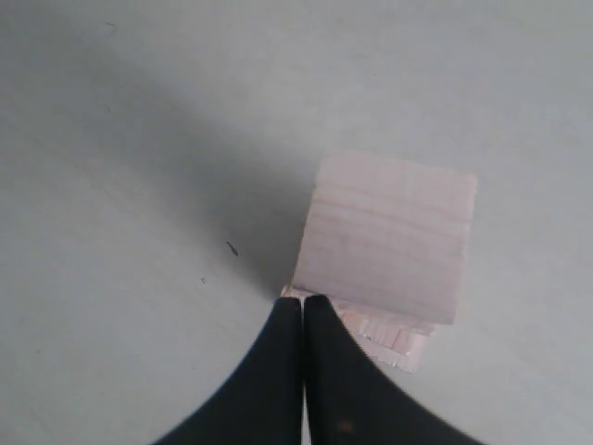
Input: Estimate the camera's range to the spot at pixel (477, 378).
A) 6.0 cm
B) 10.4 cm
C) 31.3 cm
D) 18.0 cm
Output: C
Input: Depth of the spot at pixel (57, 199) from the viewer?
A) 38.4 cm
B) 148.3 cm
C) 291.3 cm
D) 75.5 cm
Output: A
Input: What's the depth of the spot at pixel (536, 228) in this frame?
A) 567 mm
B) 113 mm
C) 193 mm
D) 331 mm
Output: D
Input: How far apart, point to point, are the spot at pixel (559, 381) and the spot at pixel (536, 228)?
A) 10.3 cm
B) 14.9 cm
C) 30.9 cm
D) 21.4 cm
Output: A
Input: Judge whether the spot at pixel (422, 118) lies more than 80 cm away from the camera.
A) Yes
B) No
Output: B
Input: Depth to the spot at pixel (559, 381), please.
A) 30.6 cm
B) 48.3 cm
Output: A
